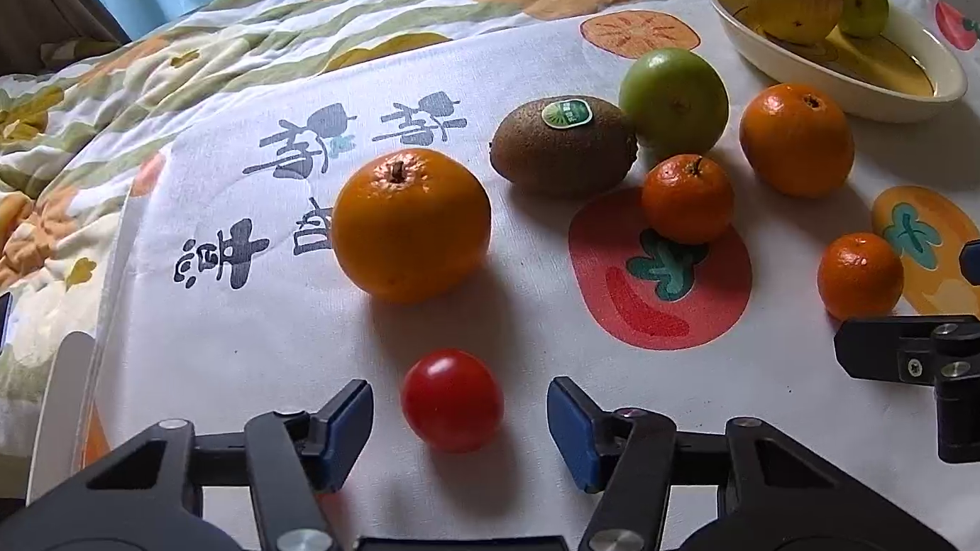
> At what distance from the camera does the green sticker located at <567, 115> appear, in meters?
0.214 m
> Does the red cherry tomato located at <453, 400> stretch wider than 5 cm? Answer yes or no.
no
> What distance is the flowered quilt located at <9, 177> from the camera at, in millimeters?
697 mm
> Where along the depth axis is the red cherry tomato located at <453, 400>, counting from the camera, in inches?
5.7 in
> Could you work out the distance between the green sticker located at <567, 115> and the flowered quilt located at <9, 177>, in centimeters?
100.5 cm
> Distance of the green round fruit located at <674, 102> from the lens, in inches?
8.4 in
